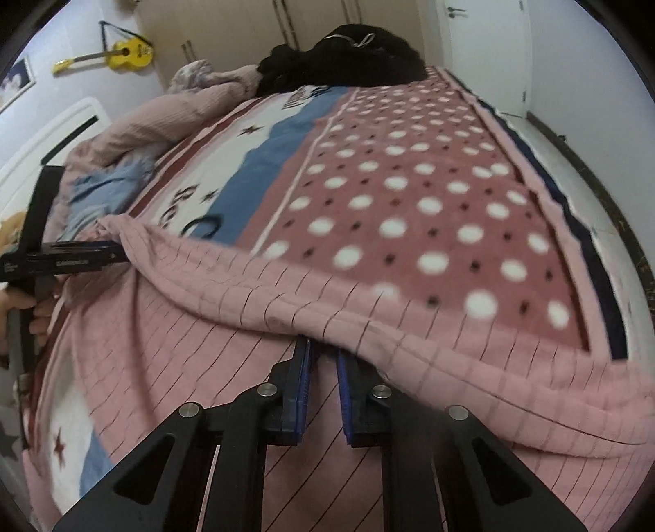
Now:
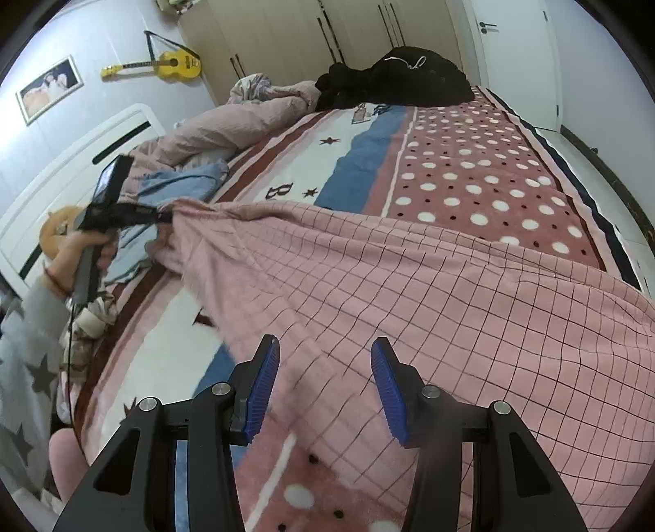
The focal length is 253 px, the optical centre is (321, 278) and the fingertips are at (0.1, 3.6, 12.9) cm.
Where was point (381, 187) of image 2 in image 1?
[280, 185]
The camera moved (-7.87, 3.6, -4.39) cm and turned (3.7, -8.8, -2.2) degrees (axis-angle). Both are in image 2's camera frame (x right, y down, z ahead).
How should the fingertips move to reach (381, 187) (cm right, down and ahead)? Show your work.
Match in image 1: (280, 185)
Lens distortion: too large to triangulate
Depth ≈ 31.1 cm
Right of the camera ≈ 7.9 cm
Down from the camera ≈ -12.0 cm
Offset = (right, down, depth) - fingertips = (7.9, -12.0, 31.1) - (0.1, 3.6, 12.9) = (7.8, -15.6, 18.2) cm
Between the fingers? no
